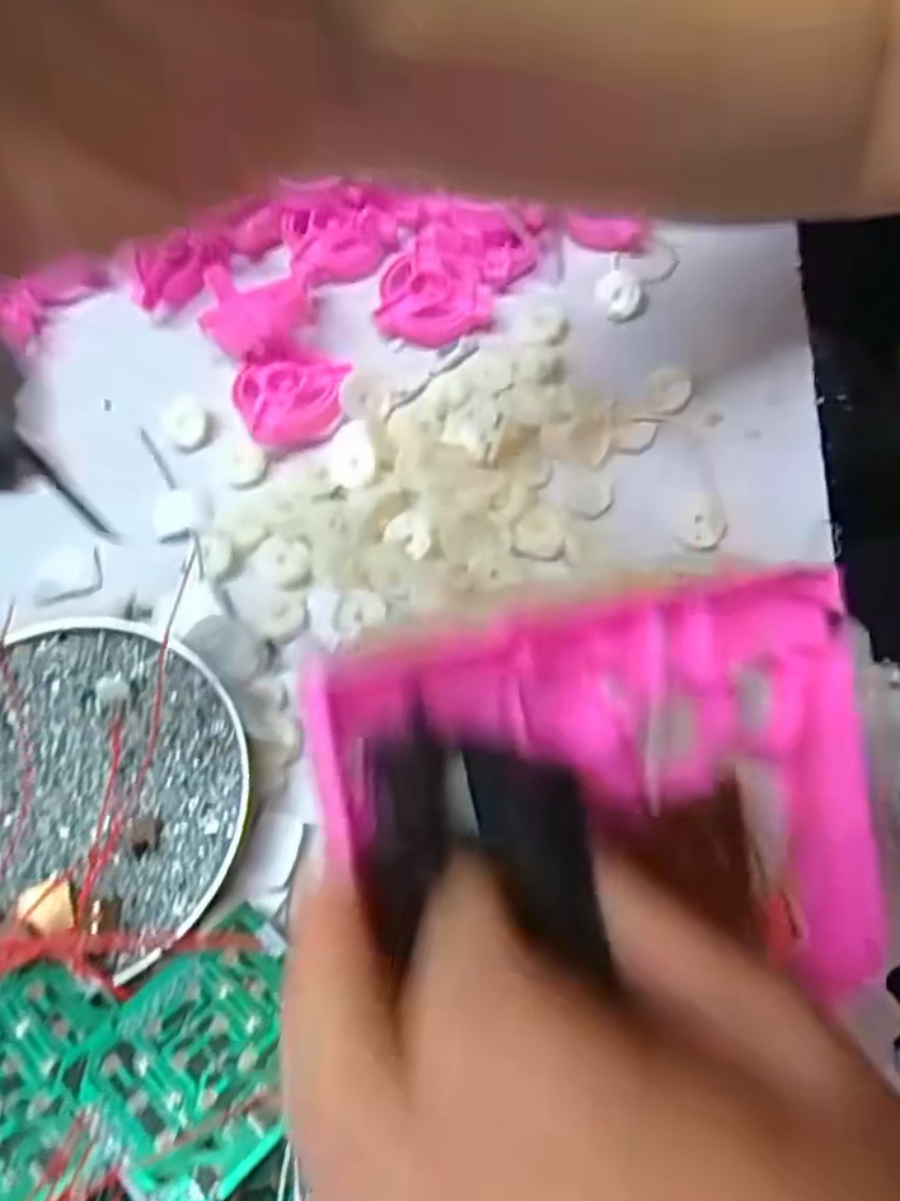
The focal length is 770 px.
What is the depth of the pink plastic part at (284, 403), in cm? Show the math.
Opposite edges: (232, 402), (342, 402)
Physical size ≈ 5.0 cm
Apparent size = 342 - 232 = 110 px
Distance from the camera = focal length * physical size / apparent size = 770 * 5.0 / 110 = 35.0 cm
